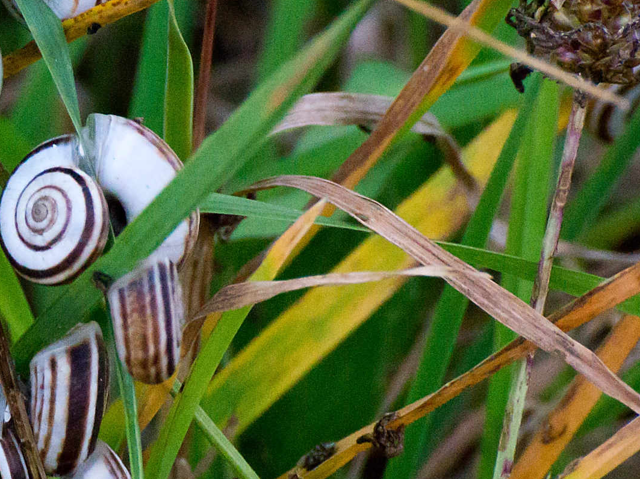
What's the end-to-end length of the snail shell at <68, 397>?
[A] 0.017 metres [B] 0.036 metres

A

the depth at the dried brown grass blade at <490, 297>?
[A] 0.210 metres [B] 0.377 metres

A

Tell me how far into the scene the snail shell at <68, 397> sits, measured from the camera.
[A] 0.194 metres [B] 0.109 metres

A

